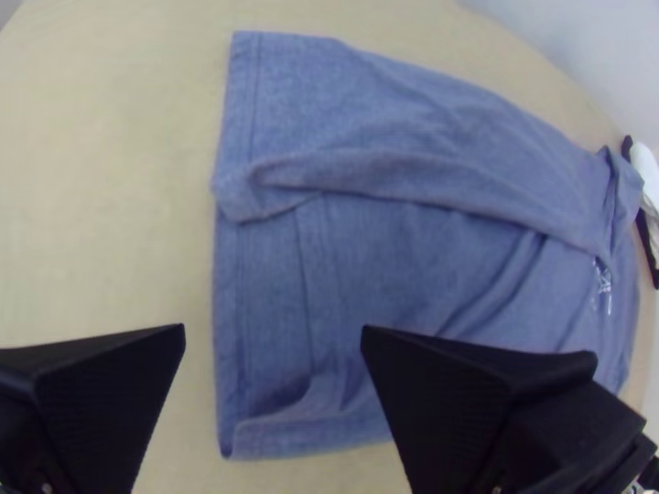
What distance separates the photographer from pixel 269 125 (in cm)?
20.3

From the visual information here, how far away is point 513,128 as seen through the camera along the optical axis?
0.275m

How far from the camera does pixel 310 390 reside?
0.180 meters

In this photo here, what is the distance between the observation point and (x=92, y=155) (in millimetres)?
165

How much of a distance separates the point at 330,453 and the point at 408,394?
0.135 meters

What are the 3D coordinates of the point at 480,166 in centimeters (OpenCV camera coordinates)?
(12.4, -6.3, 22.9)

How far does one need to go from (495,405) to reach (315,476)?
176 mm

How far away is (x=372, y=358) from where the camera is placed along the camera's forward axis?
0.104 m

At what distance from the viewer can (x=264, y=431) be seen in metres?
0.168

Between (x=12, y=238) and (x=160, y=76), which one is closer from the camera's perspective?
(x=12, y=238)

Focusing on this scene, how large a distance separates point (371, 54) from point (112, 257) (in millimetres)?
259

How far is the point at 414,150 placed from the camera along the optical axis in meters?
0.204

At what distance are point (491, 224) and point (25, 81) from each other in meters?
0.426

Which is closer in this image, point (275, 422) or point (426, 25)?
point (275, 422)

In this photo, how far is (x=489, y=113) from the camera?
26.4 centimetres

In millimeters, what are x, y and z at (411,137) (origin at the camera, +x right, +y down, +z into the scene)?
(64, -82, 225)

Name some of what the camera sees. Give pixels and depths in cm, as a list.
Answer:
- t-shirt [421,266]: 21.5 cm

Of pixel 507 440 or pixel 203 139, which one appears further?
pixel 203 139
